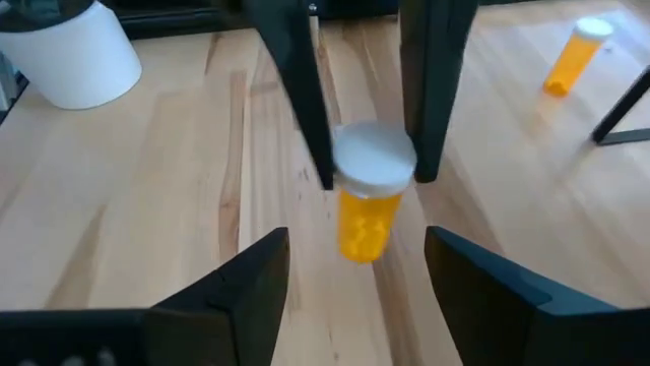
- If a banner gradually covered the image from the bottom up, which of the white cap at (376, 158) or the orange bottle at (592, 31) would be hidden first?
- the white cap
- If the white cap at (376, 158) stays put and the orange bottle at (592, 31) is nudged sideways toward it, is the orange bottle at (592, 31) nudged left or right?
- left
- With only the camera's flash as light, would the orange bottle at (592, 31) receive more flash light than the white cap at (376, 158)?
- no
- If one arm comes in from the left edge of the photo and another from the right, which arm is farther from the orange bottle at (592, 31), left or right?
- left
